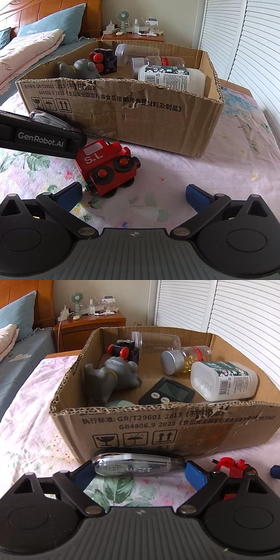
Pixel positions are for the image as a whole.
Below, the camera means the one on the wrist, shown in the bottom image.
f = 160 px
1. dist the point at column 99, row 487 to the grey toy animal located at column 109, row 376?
11.5 cm.
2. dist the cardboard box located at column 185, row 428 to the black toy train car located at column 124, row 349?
15.1 cm.
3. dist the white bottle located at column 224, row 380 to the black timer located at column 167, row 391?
7.5 cm.
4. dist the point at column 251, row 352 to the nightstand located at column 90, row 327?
89.0 cm.
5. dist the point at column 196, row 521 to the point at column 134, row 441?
8.8 cm.
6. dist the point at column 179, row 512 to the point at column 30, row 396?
28.0 cm.
